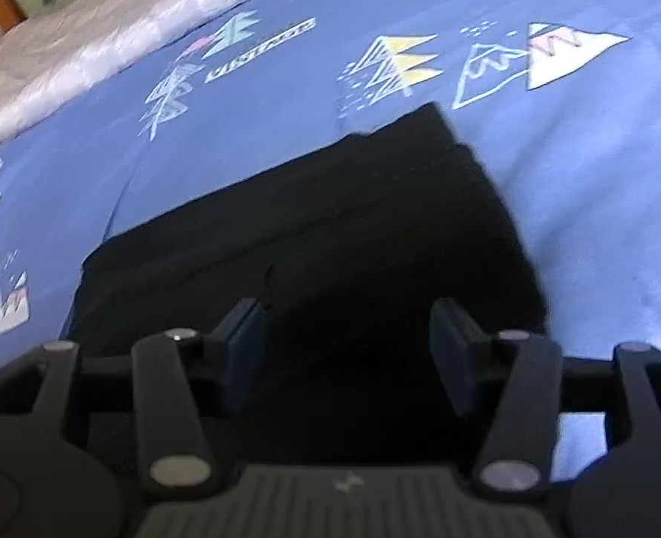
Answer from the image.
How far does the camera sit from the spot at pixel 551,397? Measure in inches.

About 3.0 in

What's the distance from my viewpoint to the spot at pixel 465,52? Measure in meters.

About 0.440 m

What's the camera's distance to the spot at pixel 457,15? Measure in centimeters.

About 49.1 cm

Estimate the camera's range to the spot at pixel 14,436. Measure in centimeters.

About 6.3 cm

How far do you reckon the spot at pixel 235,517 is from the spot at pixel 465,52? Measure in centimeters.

About 45.3 cm

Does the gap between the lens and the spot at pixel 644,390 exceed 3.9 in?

No

